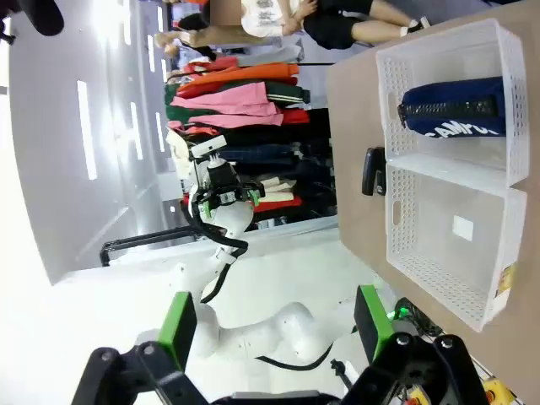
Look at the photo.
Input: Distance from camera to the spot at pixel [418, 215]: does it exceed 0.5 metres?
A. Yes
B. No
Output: A. Yes
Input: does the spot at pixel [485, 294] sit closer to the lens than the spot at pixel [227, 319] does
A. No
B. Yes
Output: B. Yes
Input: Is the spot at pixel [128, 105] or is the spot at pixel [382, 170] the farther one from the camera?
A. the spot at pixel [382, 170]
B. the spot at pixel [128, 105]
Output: B. the spot at pixel [128, 105]
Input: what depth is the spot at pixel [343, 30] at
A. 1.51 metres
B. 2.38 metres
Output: A. 1.51 metres
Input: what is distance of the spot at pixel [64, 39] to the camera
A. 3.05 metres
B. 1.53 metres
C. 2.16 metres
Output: C. 2.16 metres
